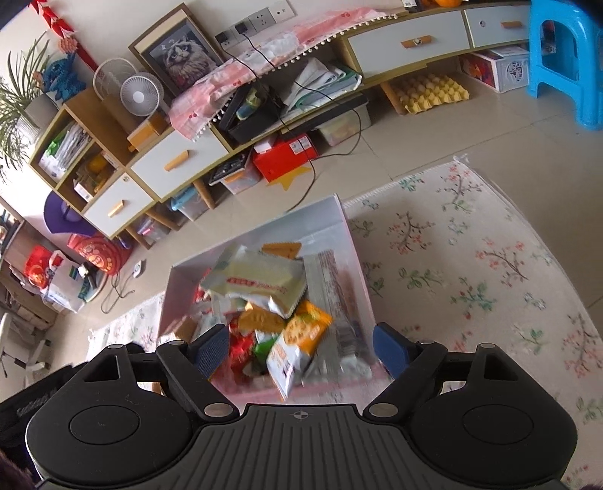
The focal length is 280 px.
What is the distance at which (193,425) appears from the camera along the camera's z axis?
5.2 cm

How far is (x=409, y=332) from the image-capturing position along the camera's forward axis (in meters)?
0.228

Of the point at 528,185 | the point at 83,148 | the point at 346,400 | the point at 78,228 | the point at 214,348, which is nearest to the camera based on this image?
the point at 214,348

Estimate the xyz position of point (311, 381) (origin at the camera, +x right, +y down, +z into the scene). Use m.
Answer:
(0.007, 0.087, 0.189)

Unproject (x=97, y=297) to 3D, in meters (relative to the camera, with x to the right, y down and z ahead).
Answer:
(-1.232, 0.220, 1.354)

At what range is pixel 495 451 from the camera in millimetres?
36

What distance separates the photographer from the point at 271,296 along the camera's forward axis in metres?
0.224

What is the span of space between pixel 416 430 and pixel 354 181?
870 mm

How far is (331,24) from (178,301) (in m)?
0.911

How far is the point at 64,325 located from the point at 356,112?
2292 millimetres

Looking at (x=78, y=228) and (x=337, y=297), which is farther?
(x=78, y=228)

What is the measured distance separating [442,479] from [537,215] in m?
0.750

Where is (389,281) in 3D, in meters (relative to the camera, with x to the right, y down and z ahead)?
(0.085, 0.021, 0.265)

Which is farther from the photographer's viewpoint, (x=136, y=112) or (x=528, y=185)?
(x=136, y=112)

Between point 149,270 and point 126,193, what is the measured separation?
374 mm

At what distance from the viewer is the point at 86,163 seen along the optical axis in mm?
960

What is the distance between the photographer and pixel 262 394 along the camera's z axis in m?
0.209

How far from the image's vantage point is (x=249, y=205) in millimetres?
1047

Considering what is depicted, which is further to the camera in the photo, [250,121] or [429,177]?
[250,121]

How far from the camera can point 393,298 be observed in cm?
25.3

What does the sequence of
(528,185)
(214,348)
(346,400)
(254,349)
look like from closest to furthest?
1. (214,348)
2. (346,400)
3. (254,349)
4. (528,185)

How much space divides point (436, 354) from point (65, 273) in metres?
1.948

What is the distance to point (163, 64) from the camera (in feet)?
2.696
